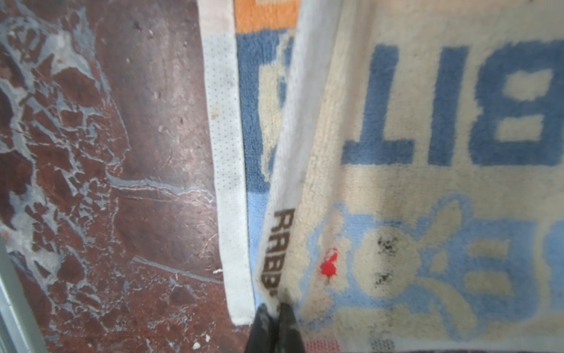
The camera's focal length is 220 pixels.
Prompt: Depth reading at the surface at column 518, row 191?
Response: The camera is 94 millimeters from the surface at column 518, row 191.

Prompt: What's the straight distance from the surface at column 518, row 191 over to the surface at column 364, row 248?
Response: That's roughly 63 millimeters.

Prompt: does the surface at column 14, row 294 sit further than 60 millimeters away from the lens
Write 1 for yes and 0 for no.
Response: 1

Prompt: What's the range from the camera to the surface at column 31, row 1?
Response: 94 millimeters, roughly.

